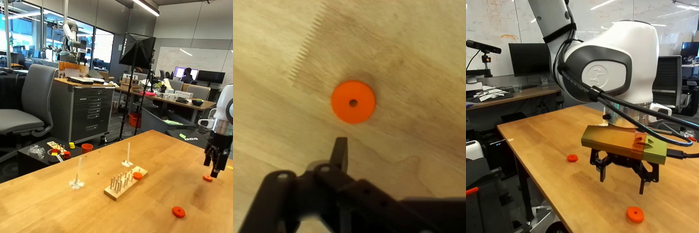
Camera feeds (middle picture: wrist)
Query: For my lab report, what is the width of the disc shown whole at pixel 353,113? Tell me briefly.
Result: About 36 millimeters across.
